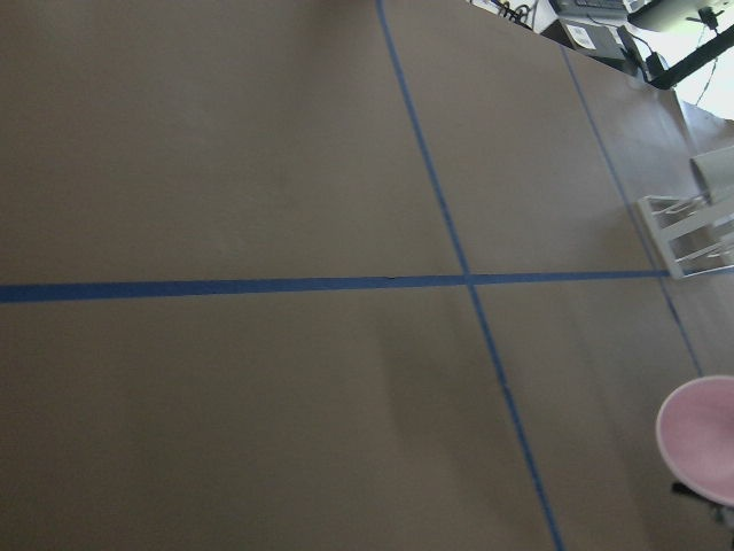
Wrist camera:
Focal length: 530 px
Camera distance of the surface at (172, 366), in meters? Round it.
Approximately 0.32 meters.
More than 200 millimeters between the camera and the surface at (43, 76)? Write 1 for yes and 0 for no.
1
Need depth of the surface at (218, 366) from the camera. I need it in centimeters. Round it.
It's about 33 centimeters away.
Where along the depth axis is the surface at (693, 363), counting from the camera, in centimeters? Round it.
I'd estimate 71 centimeters.
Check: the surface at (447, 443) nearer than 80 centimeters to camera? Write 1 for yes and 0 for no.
1
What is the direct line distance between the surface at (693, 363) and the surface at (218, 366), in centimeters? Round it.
Straight line: 65 centimeters.
